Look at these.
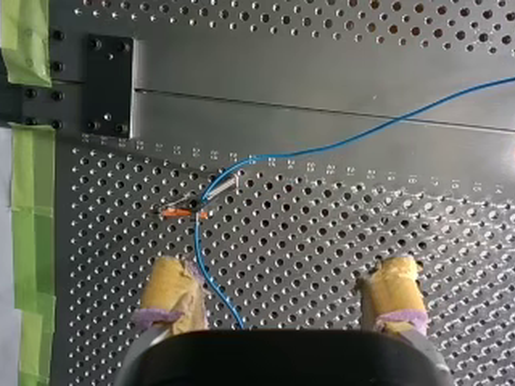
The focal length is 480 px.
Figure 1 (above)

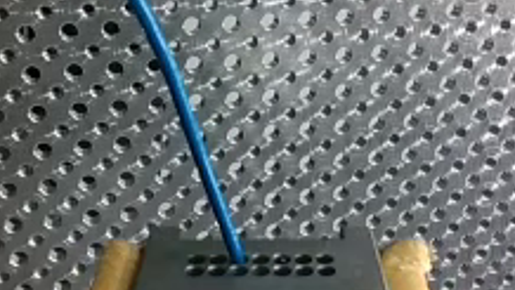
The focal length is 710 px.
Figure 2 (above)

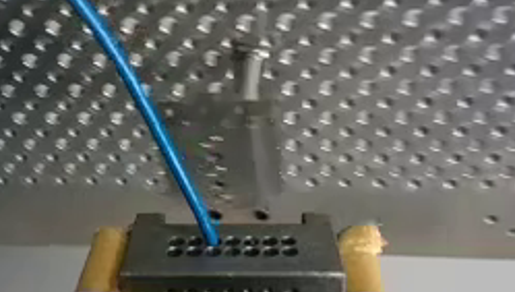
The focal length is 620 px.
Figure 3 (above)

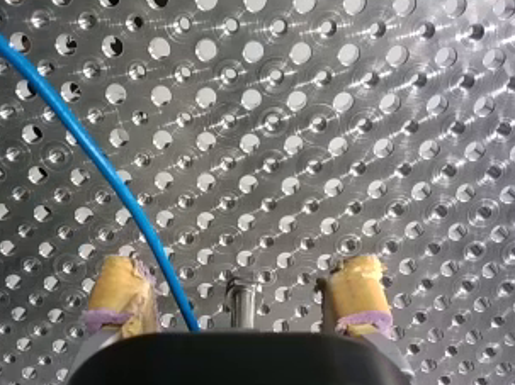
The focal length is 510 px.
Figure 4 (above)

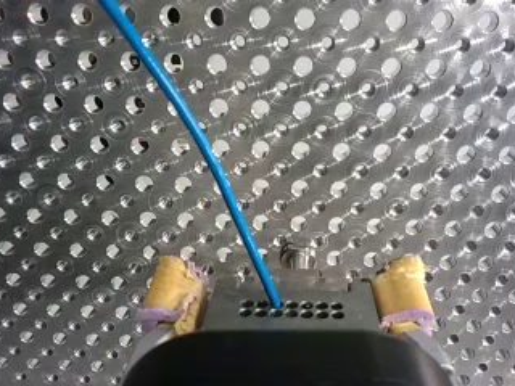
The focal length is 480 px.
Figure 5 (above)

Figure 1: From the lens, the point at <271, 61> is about 47.1 cm away.
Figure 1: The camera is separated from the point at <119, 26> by 49.2 cm.
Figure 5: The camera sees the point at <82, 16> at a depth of 22.5 cm.
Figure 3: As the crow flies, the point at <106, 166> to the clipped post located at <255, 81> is 12.9 cm.
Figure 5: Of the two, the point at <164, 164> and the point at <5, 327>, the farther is the point at <5, 327>.
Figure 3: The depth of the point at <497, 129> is 34.4 cm.
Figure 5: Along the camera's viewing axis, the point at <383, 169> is 23.8 cm out.
